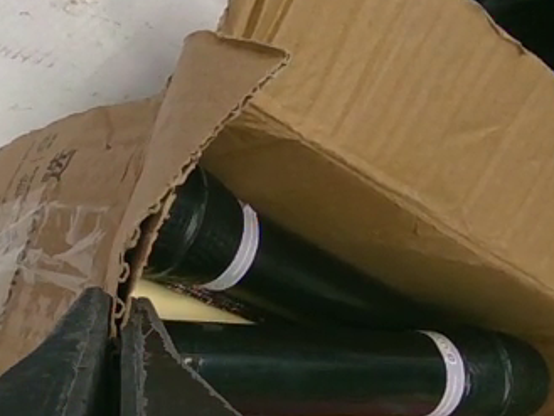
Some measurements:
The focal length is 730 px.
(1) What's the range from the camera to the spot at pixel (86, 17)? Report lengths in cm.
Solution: 36.0 cm
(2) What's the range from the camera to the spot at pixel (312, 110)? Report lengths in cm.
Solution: 22.9 cm
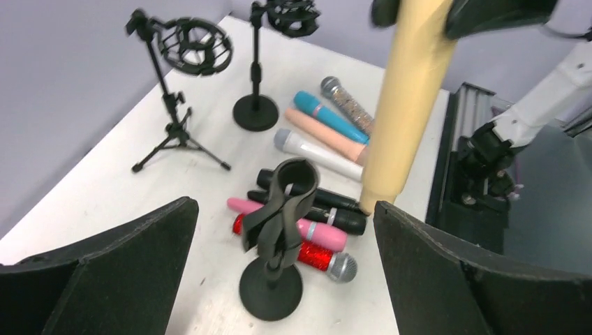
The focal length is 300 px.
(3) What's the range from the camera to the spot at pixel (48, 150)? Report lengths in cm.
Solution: 56.0 cm
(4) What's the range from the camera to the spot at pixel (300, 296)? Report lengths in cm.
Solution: 51.6 cm
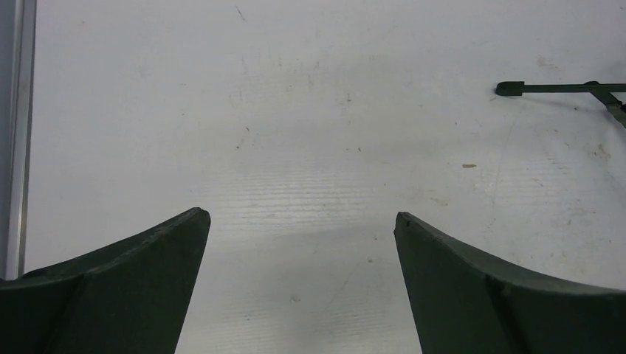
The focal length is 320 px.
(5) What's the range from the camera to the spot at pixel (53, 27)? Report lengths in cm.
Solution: 30.2 cm
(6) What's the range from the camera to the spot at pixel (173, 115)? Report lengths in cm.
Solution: 29.2 cm
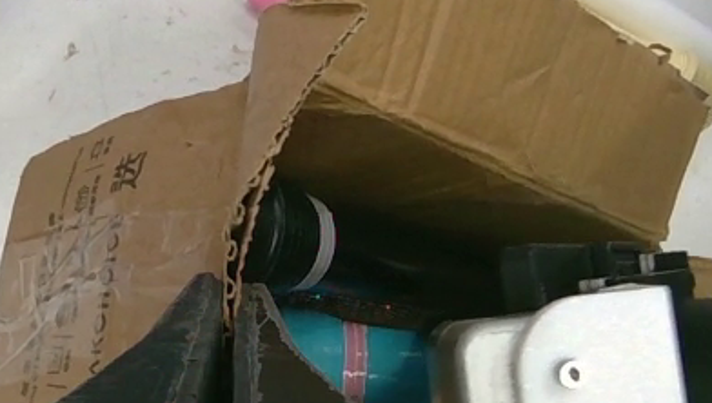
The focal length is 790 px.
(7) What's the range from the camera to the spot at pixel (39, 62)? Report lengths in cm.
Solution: 41.7 cm
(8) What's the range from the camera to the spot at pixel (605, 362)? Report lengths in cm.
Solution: 15.9 cm
